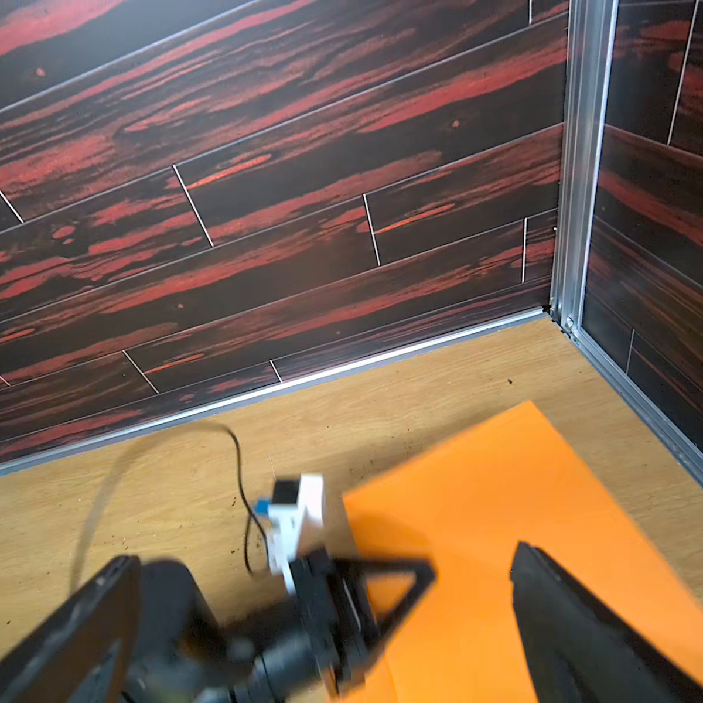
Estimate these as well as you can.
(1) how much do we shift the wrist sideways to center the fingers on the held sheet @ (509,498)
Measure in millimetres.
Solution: 162 mm right to line up with the held sheet @ (509,498).
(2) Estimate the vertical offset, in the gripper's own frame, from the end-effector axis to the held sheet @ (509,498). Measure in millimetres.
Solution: In the gripper's frame, the vertical correction needed to align with the held sheet @ (509,498) is 169 mm down.
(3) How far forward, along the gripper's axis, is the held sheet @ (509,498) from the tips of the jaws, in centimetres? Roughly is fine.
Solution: Around 19 cm to go.
